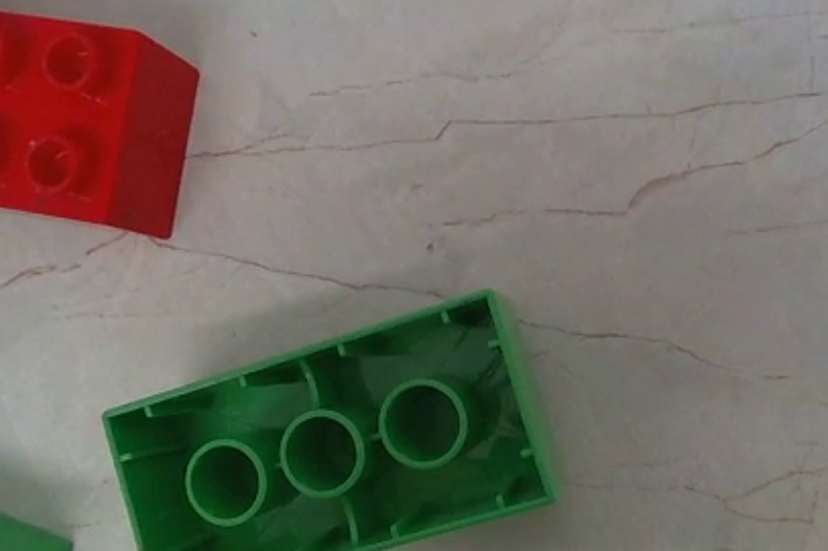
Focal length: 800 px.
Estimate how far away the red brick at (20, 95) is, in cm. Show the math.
Real size ≈ 3.0 cm
Edge pixels: (2, 205), (34, 17)
Size in the image = √((34 − 2)² + (205 − 17)²) = 191 px
Distance from the camera = focal length × real size / size in the image = 800 × 3.0 / 191 = 12.6 cm
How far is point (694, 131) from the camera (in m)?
0.131
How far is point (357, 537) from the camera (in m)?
0.119
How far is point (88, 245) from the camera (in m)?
0.147
